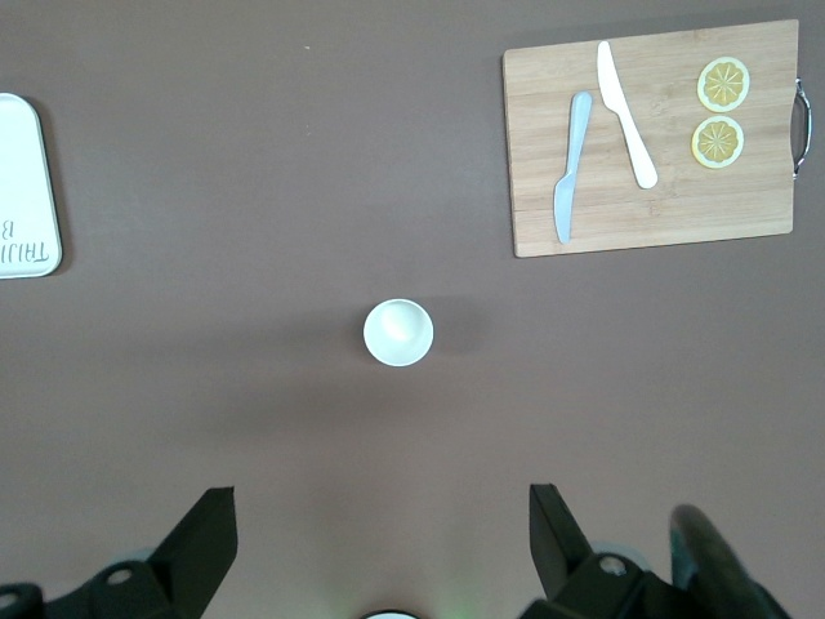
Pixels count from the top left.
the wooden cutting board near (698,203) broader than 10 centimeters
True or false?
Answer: True.
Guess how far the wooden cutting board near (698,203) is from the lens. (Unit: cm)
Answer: Around 59.1 centimeters.
